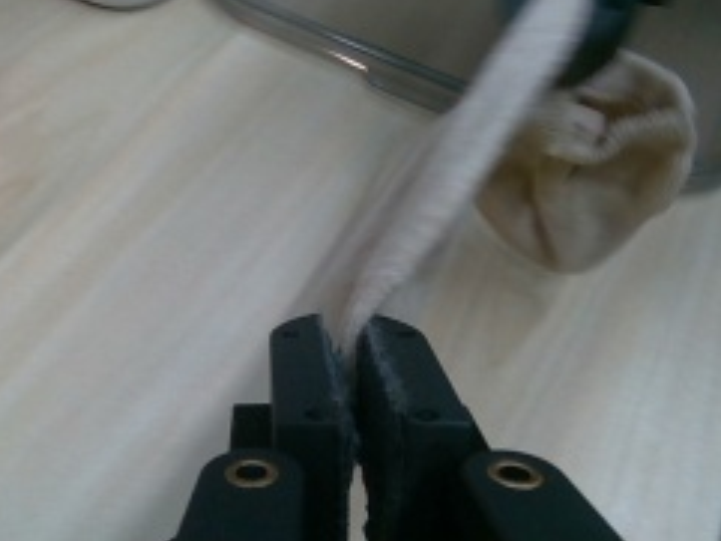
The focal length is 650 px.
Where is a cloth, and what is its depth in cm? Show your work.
Position in the image: (590, 171)
Edges: (512, 245), (677, 80)
Size in pixels = sqrt((677 - 512)^2 + (245 - 80)^2) = 233 px
True size ≈ 6.2 cm
Depth = focal length * true size / size in pixels = 650 * 6.2 / 233 = 17.3 cm
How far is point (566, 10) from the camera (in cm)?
11.0
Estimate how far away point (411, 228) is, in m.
0.11
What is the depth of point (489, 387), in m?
0.19
